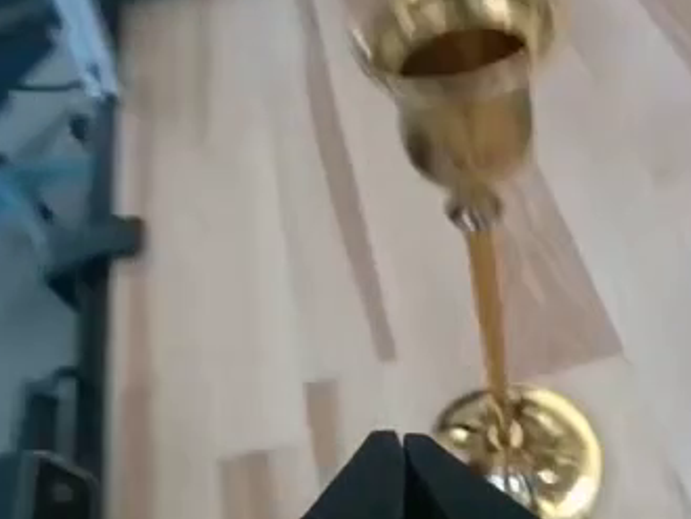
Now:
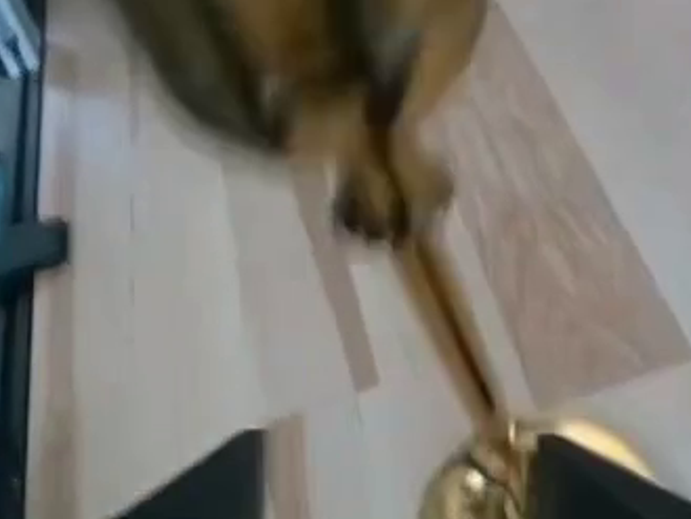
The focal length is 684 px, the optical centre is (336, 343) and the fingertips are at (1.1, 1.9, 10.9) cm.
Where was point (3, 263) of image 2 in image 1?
[88, 249]
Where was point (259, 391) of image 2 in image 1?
[303, 359]
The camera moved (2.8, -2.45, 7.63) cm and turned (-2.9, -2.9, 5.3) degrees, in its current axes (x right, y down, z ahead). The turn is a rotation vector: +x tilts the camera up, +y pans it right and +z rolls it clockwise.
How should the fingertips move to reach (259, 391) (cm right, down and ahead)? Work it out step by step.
Same point in image 1: (303, 359)
Lens distortion: small
Without the rotation = (303, 359) rotated by (2.9, 2.9, -5.3) degrees = (338, 326)
Disparity in x = 338 − 259 = 79 px
Pixels from centre = 338 − 336 = 2 px
Depth = (focal length × move right − pixels from centre × move ahead) ÷ disparity = (684 × 2.8 − 2 × 7.63) ÷ 79 = (1915.2 − 15.26) ÷ 79 = 1899.94 ÷ 79 = 24.0 cm
Right of the camera = (x − centre x) × depth ÷ focal length = (259 − 336) × 24.0 ÷ 684 = -2.7 cm
Down from the camera = (y − centre y) × depth ÷ focal length = (391 − 343) × 24.0 ÷ 684 = 1.7 cm
Offset = (right, down, depth) − fingertips = (-2.7, 1.7, 24.0) − (1.1, 1.9, 10.9) = (-3.8, -0.2, 13.1) cm
Between the fingers? no
